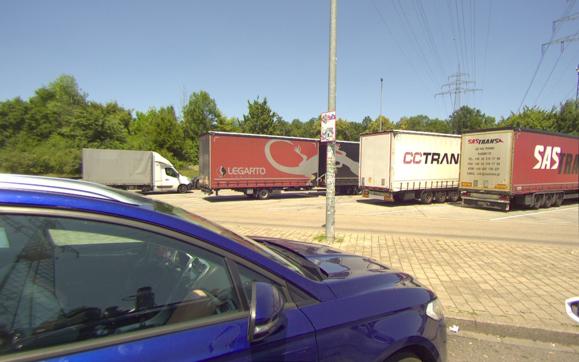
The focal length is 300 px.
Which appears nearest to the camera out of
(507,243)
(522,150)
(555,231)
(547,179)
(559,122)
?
(507,243)

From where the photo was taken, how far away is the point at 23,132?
37338 millimetres

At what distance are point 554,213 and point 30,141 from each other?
50.5 meters

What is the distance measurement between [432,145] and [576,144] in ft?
30.0

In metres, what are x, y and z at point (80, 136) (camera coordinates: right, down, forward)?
(-25.16, -5.31, 35.44)

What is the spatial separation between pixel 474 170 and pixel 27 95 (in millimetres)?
54800

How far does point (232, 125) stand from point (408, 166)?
3273cm

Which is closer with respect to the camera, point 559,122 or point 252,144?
point 252,144

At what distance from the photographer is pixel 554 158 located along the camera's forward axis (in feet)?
54.8

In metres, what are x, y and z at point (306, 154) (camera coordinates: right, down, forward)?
(1.04, -1.97, 20.72)

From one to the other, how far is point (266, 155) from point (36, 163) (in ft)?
79.3

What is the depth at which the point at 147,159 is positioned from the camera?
870 inches

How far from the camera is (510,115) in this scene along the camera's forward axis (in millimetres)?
38702

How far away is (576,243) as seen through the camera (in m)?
7.12

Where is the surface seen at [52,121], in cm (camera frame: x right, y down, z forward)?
(-3398, -847, 4208)

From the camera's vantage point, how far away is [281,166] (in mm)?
19699

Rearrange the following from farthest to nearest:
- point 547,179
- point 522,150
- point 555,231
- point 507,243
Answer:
1. point 547,179
2. point 522,150
3. point 555,231
4. point 507,243

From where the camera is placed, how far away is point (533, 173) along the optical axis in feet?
51.0

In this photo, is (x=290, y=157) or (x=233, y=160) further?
(x=290, y=157)

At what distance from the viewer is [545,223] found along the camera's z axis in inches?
430

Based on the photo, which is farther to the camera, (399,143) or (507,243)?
(399,143)

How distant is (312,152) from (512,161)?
37.2 feet

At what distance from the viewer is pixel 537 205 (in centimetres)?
1613
